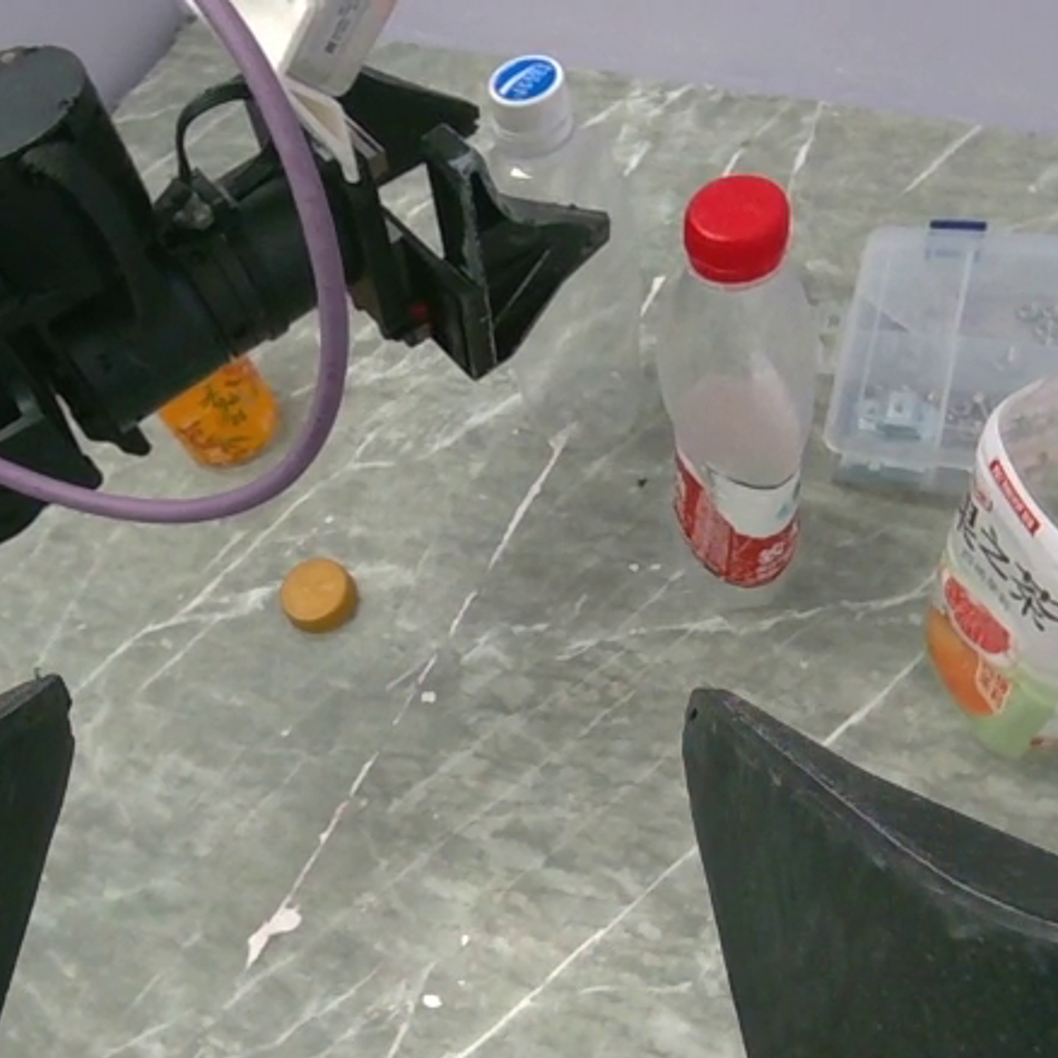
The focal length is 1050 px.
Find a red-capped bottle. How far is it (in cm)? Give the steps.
Position in the image: (736, 338)
Edges: (661, 389), (815, 389)
Apparent size = 815 - 661 = 154 px
Actual size ≈ 5.4 cm
Distance from the camera = focal length × actual size / apparent size = 1050 × 5.4 / 154 = 36.8 cm
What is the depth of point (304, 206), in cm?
30.5
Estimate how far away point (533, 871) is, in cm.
47.0
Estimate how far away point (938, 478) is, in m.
0.49
